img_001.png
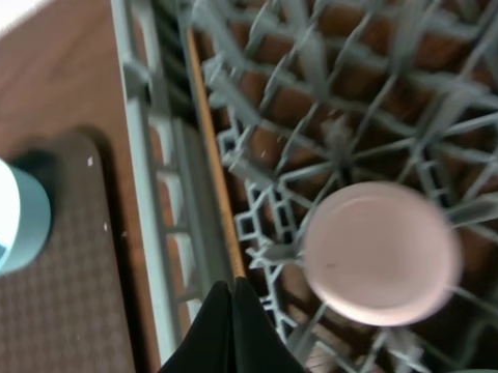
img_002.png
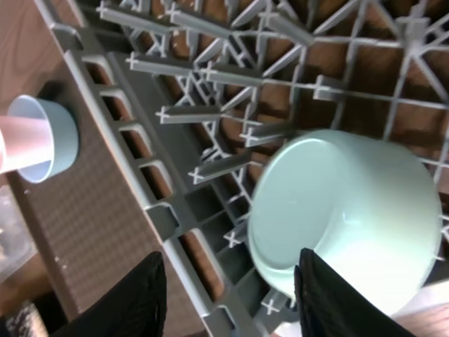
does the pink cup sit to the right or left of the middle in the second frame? left
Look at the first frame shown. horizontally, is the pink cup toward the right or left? right
